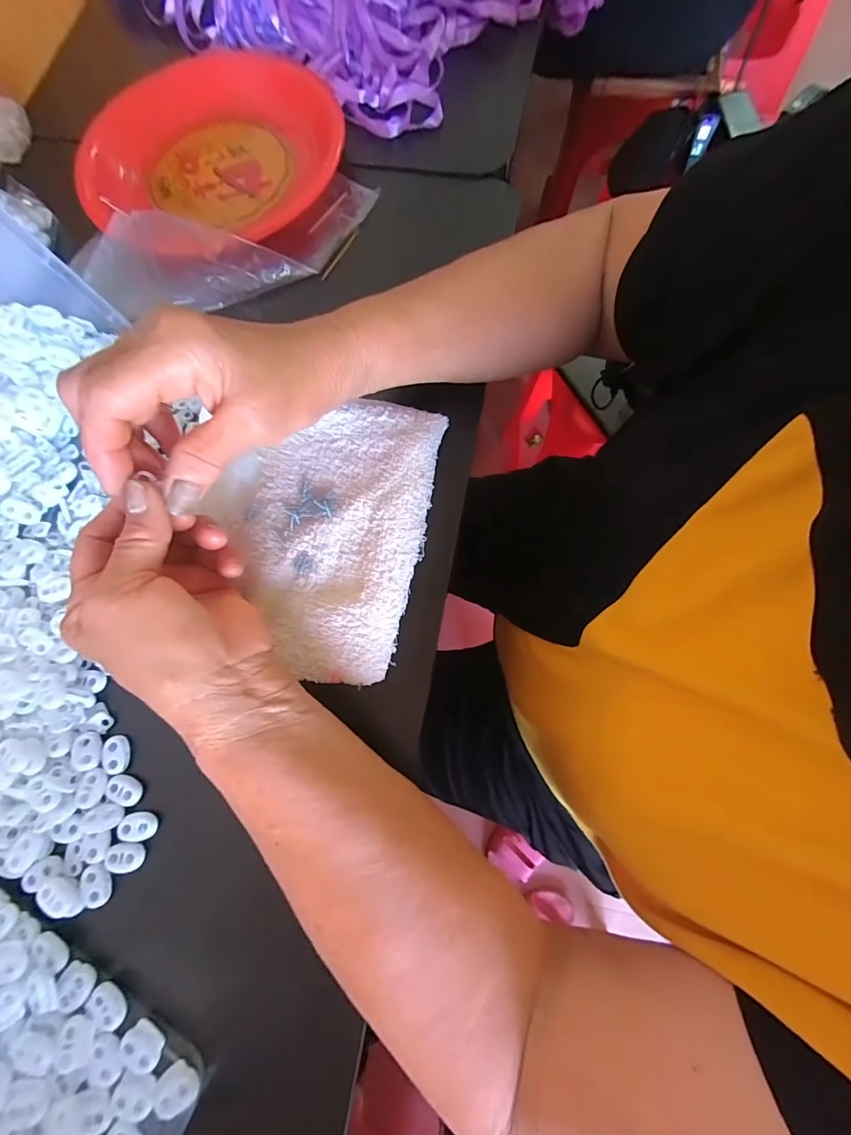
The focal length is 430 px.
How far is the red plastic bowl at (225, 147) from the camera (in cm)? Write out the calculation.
Endpoints: (78, 147), (343, 145)
Physical size ~ 23.3 cm
Size in the image = sqrt((343 - 78)**2 + (147 - 145)**2) = 265 px
Depth = focal length * physical size / size in the image = 430 * 23.3 / 265 = 37.8 cm
